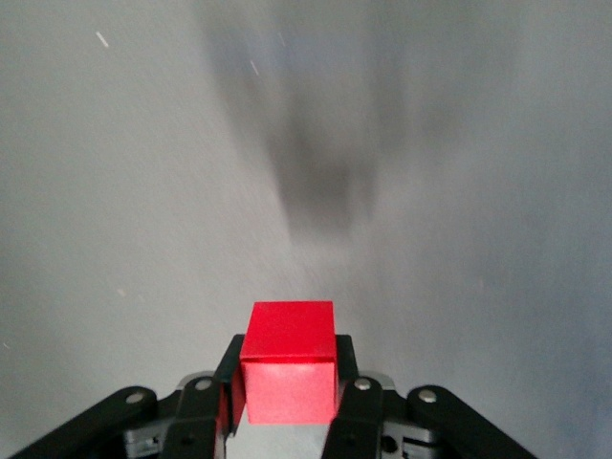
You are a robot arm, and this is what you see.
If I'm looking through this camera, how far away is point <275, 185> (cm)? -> 19.8 centimeters
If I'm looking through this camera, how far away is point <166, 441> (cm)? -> 8.5 centimeters
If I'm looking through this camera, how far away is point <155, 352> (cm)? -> 25.7 centimeters
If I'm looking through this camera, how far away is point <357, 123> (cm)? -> 18.2 centimeters
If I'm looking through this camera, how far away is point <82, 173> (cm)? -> 19.6 centimeters
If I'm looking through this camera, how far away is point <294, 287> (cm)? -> 22.9 centimeters
